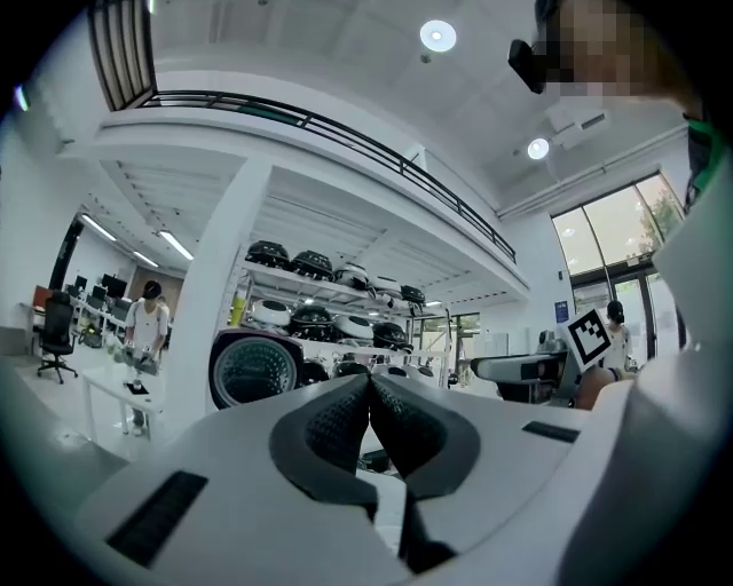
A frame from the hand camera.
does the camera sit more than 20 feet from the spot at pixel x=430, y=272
No

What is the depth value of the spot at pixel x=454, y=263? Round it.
Close to 10 feet.

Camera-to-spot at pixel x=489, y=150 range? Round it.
Roughly 10 feet from the viewpoint.

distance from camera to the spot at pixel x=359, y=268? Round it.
I'd say 5 feet.

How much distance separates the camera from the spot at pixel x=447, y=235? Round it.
Close to 6 feet.

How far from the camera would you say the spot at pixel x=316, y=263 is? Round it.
The spot at pixel x=316, y=263 sits about 4 feet away.

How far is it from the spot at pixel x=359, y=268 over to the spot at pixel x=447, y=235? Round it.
4 feet

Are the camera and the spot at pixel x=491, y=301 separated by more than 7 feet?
Yes

